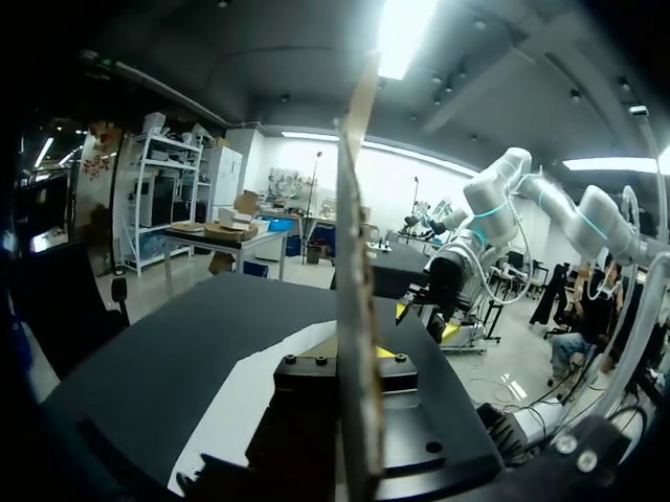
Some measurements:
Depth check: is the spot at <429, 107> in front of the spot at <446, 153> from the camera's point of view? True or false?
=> true
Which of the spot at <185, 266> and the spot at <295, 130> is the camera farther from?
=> The spot at <295, 130>, by depth.
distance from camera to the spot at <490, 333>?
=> Around 5.9 feet.
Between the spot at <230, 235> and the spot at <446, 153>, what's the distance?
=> Somewhere around 15.0 feet.
